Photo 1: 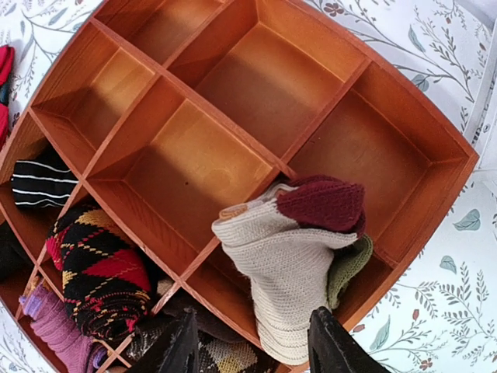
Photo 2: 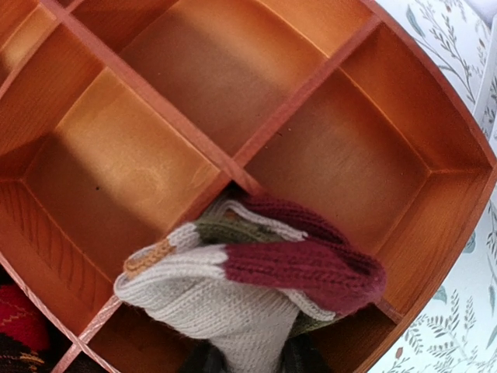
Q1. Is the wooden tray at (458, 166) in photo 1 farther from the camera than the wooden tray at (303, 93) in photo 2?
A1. yes

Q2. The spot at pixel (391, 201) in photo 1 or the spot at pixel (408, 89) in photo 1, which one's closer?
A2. the spot at pixel (408, 89) in photo 1

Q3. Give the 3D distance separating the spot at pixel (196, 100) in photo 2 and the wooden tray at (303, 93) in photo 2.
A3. about 5.9 cm

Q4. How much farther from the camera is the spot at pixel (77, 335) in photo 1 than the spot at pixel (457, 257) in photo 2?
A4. 6.4 cm

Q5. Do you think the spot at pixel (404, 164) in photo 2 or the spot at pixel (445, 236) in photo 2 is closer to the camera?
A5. the spot at pixel (445, 236) in photo 2

